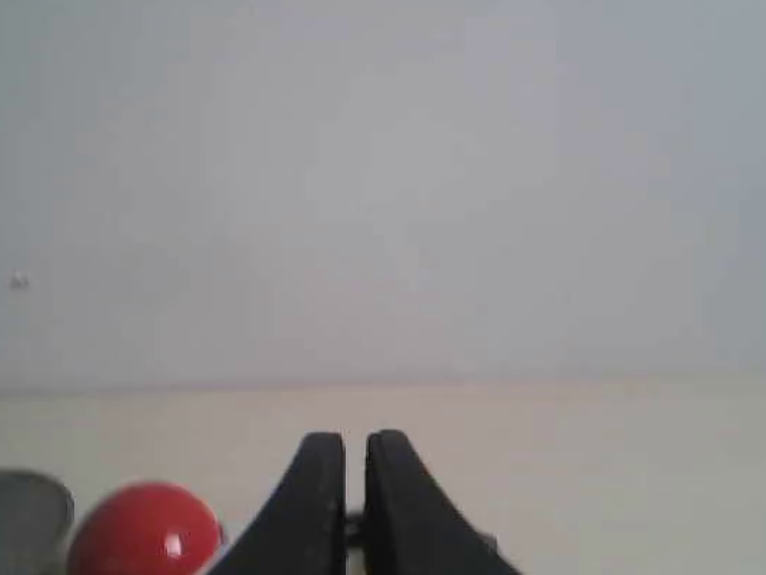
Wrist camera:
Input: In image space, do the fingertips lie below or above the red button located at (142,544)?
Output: In the photo, the fingertips are above the red button located at (142,544).
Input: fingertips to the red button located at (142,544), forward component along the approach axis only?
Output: Projected onto the approach axis, the distance from the fingertips to the red button located at (142,544) comes to 23.0 cm.
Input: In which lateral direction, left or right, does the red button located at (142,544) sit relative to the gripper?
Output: To line up with the red button located at (142,544), the gripper must shift left.
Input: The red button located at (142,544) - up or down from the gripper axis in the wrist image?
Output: The gripper, to aim squarely at the red button located at (142,544), must move in the image down.
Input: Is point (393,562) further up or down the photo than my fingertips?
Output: Point (393,562) is further down in the photo.
